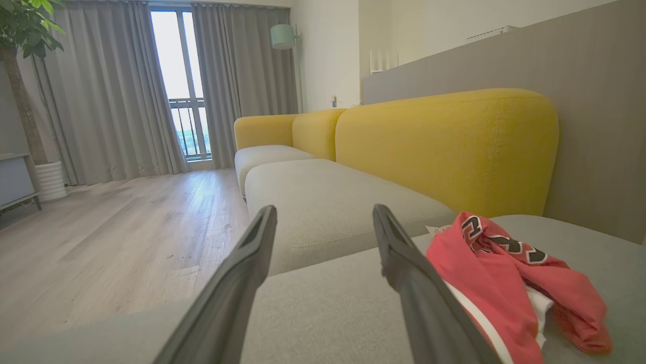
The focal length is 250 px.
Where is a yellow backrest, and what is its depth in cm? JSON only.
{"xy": [461, 145], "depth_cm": 74.3}
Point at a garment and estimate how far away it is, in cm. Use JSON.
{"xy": [485, 263], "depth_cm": 27.1}
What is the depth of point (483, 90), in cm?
75.2
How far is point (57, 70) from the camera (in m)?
2.521
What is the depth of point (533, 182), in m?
0.731
